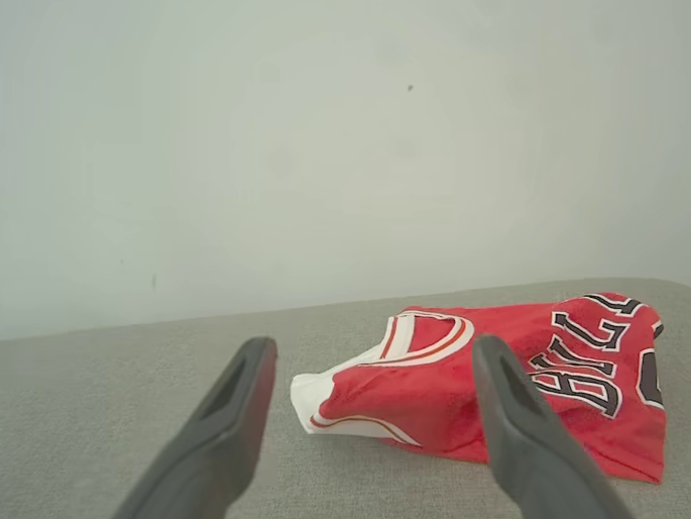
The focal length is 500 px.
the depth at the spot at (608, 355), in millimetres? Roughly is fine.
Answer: 289 millimetres
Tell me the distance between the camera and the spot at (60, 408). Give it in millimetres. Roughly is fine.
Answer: 412 millimetres
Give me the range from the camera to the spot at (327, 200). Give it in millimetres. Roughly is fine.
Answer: 631 millimetres
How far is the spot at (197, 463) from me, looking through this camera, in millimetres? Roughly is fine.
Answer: 75 millimetres
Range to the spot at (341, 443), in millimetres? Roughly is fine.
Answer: 312 millimetres
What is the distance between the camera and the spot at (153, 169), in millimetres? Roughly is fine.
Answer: 647 millimetres
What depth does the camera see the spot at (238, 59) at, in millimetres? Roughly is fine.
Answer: 597 millimetres
